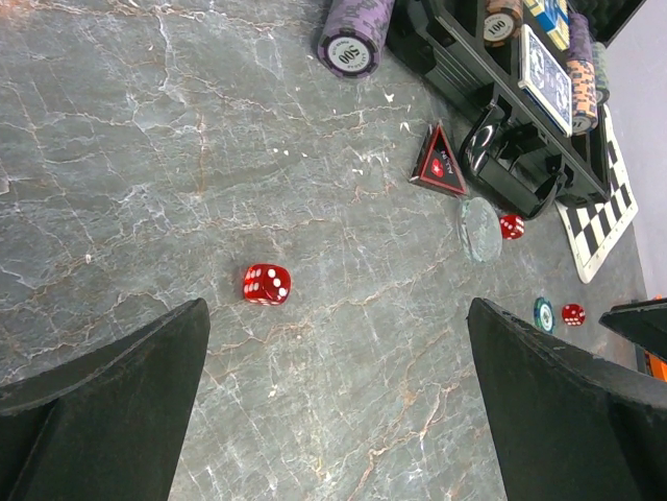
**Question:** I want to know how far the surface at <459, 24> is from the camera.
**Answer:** 12.6 in

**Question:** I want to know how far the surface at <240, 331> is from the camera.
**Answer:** 8.7 in

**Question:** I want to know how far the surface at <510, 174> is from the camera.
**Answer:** 15.5 in

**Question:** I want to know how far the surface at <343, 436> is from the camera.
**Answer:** 9.9 in

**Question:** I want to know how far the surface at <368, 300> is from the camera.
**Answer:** 11.2 in

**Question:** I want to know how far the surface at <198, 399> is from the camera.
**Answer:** 8.0 in

